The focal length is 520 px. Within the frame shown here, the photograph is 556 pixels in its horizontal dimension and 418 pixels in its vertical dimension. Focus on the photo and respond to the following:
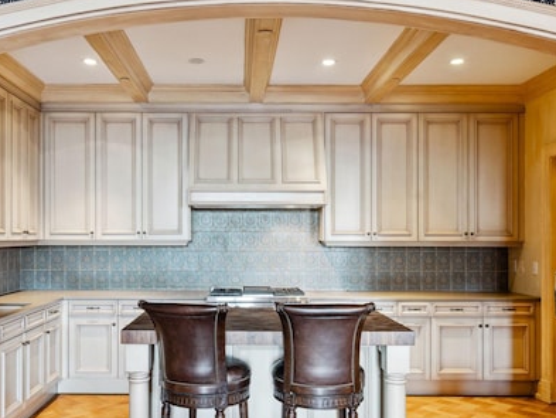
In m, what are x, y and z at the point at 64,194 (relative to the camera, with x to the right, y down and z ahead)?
(-1.98, -0.13, 4.68)

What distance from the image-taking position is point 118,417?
3.81 meters

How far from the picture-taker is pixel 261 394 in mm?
2866

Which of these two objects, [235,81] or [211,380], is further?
[235,81]

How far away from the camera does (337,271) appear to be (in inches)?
199

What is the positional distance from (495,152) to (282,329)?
3301mm

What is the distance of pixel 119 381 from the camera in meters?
4.36

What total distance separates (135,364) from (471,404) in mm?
3046

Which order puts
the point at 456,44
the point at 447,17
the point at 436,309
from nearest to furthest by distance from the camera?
the point at 447,17, the point at 456,44, the point at 436,309

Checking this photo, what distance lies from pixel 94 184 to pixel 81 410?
1980mm

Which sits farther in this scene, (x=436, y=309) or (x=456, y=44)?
(x=436, y=309)

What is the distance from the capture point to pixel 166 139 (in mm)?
4785

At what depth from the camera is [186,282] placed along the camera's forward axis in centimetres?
498

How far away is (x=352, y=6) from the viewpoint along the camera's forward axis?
7.54 ft

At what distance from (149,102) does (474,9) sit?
10.4ft

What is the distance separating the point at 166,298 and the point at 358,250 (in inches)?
75.2

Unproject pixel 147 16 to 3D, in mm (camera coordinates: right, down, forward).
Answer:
(-577, -845, 2301)

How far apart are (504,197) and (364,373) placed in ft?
9.45

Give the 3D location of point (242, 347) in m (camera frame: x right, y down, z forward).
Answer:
(-0.20, 0.78, 2.86)

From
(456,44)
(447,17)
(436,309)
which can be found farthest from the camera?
(436,309)

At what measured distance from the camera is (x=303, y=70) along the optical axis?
4318 mm

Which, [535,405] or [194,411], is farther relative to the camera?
[535,405]

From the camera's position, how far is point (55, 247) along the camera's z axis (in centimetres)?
491
